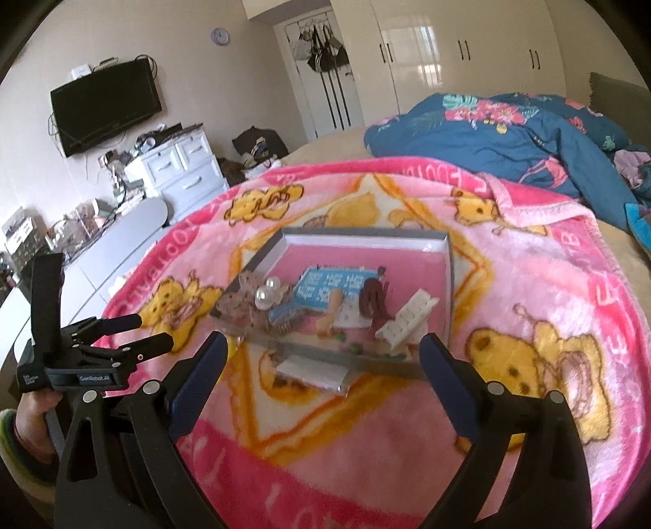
Operator: Say which is more distant from the camera: pixel (394, 259) or pixel (270, 97). Answer in a sentence.
Robot: Pixel (270, 97) is more distant.
Operator: Say which is more distant from the camera: pixel (337, 383) or pixel (279, 275). Answer in a sentence.
Robot: Pixel (279, 275) is more distant.
Operator: Say which is more distant from the camera: pixel (119, 191) or pixel (265, 360). Answer in a sentence.
Robot: Pixel (119, 191) is more distant.
Operator: Measure the straight-line distance from pixel (119, 191) to pixel (270, 97). Tell me briefly.
Robot: Close to 219.1 centimetres.
Operator: From this vantage point, how far off is pixel (126, 180)? Tell me briefly.
Robot: Somewhere near 109.8 centimetres.
